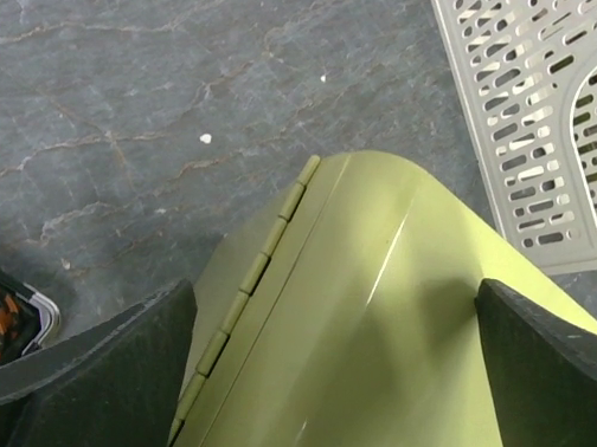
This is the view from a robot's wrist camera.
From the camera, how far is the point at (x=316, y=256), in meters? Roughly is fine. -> Its depth is about 0.14m.
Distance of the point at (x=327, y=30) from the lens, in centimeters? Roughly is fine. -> I'd estimate 38cm.
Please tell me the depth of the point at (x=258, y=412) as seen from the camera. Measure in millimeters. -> That's 123mm.
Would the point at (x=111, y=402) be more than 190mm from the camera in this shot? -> no
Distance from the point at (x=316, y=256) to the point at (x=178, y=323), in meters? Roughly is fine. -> It comes to 0.04m.
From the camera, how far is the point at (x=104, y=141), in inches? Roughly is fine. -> 12in from the camera.
